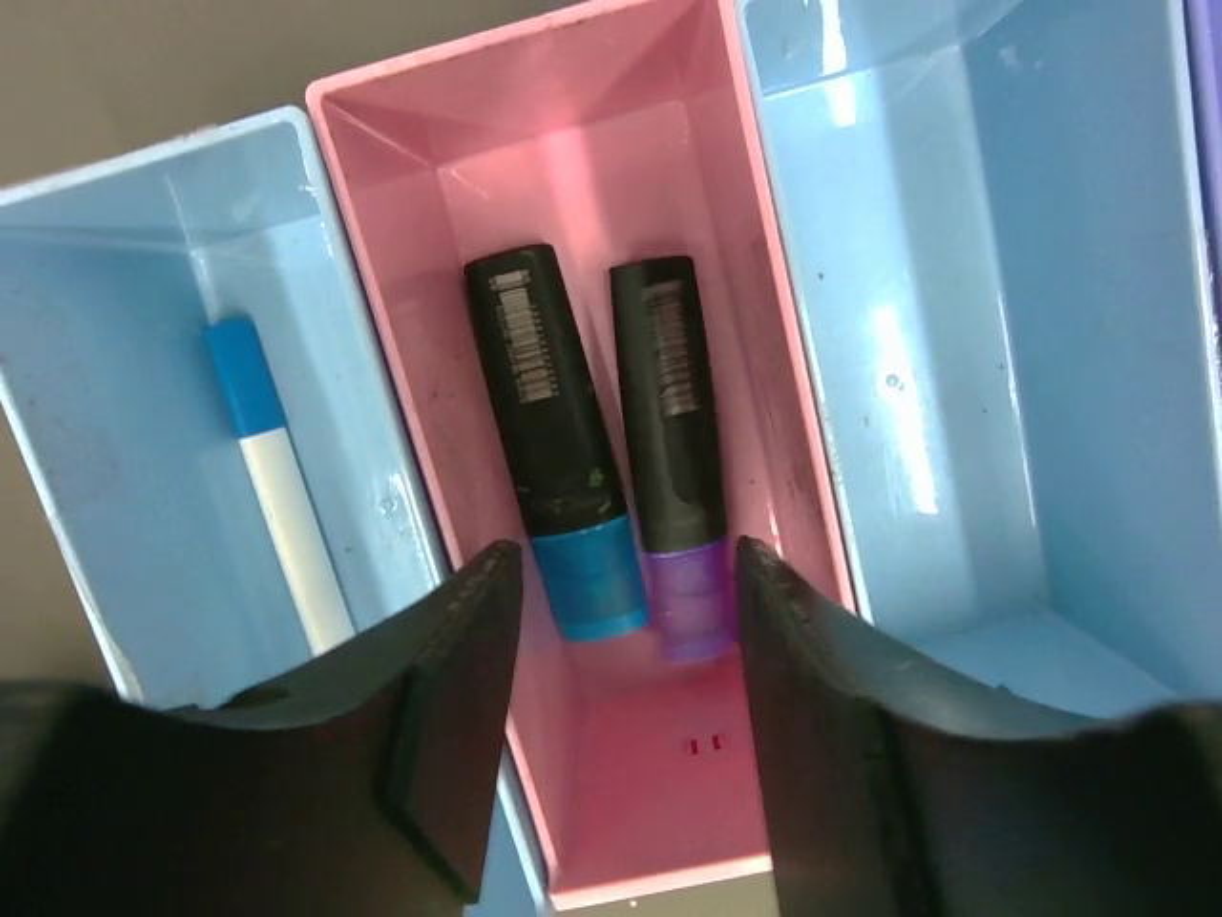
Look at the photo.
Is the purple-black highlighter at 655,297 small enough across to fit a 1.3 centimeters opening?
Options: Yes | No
No
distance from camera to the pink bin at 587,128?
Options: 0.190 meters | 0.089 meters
0.190 meters
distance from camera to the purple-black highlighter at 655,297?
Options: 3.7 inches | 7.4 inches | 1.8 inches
7.4 inches
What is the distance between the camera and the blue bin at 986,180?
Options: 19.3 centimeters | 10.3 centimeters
19.3 centimeters
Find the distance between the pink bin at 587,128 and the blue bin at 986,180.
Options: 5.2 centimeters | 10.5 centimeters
10.5 centimeters
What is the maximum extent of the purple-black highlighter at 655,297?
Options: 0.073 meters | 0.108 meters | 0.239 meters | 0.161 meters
0.108 meters
